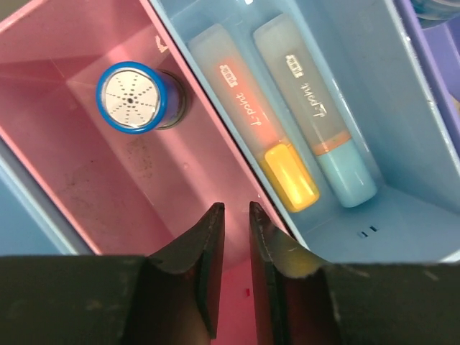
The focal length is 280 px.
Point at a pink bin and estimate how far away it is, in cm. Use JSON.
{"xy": [130, 192], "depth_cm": 16.3}
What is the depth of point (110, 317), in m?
0.03
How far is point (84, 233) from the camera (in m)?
0.11
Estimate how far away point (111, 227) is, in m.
0.13
